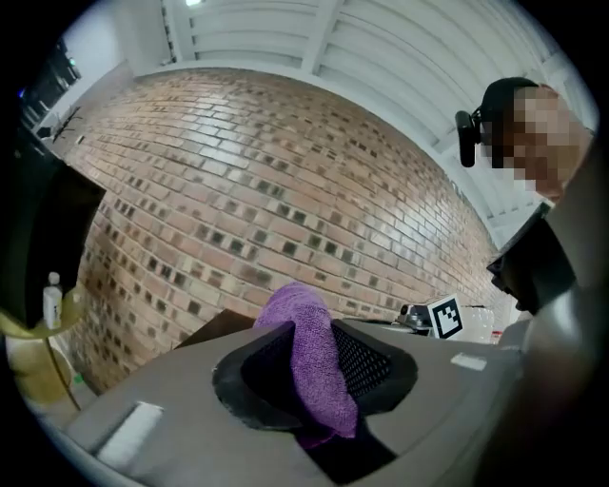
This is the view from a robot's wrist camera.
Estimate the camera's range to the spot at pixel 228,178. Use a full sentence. Looking through the camera, the spot at pixel 228,178 is about 0.478 m away.
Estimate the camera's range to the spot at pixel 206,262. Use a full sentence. Looking through the camera, the spot at pixel 206,262 is about 0.413 m away.
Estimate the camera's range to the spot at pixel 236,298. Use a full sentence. Looking through the camera, the spot at pixel 236,298 is about 0.417 m away.
